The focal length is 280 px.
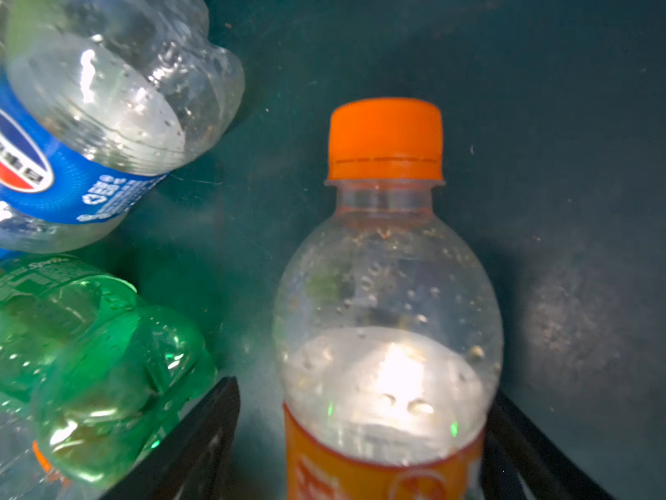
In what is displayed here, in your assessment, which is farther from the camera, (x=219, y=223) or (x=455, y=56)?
(x=219, y=223)

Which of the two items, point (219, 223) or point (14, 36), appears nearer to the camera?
point (14, 36)

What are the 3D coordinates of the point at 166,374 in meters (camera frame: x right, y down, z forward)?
(-0.075, 0.052, 0.135)

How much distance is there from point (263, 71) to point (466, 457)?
14.4cm

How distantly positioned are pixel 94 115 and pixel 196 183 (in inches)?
2.34

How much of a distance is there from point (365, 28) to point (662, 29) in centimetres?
8.9

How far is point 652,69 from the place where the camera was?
0.074 meters

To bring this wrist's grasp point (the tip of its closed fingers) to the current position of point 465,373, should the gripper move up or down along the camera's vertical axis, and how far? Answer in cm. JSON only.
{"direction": "up", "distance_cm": 1.6}

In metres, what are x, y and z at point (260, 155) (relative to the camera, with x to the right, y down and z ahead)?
(-0.033, -0.041, 0.127)

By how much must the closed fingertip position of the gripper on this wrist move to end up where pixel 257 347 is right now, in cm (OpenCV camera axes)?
(-4.1, 0.1, 4.8)

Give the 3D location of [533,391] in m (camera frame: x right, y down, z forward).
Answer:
(0.072, 0.047, 0.101)

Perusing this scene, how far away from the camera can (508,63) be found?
3.39 inches

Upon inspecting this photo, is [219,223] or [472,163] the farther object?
[219,223]

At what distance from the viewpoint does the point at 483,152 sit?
0.307 ft

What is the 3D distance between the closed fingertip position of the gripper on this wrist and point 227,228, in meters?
0.088

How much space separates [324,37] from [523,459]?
138mm

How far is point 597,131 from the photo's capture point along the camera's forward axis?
0.266 feet

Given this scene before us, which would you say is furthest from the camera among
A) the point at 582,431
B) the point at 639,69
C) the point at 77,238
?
the point at 77,238

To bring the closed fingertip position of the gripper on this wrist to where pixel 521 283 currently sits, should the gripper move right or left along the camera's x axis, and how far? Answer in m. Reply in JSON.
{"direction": "right", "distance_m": 0.063}

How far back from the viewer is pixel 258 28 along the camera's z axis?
0.383ft

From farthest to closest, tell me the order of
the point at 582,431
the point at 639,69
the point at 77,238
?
the point at 77,238 → the point at 582,431 → the point at 639,69

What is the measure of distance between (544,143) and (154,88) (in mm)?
125

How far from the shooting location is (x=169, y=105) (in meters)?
0.089

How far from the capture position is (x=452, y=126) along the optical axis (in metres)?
0.096

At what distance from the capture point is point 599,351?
91 mm

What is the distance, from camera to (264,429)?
0.153 meters

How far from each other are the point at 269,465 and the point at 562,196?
0.176 meters
